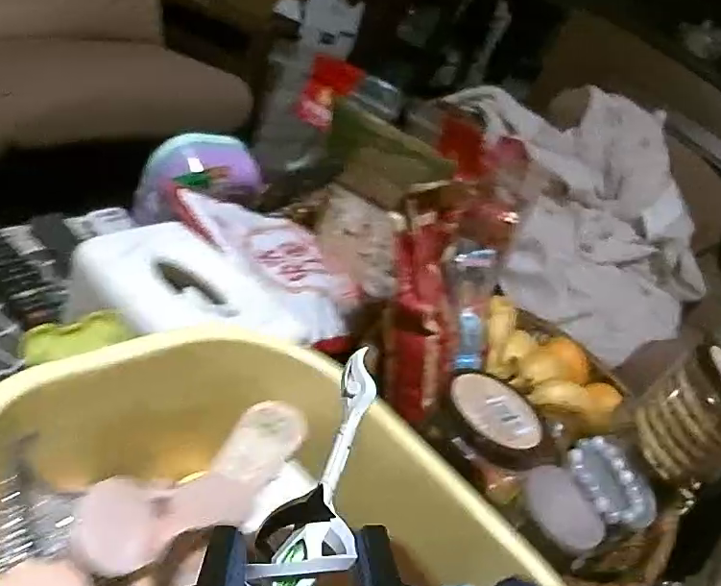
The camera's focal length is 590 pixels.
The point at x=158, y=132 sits 1197 mm from the camera.
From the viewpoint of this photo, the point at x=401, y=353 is 491 mm away.
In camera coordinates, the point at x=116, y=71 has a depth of 1163 mm.
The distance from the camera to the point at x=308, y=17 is 1812 mm.
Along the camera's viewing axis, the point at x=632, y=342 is 1202 mm out.
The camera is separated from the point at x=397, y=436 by 281 mm.
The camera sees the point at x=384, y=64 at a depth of 2477 mm.
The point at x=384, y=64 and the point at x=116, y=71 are 1542 mm apart.
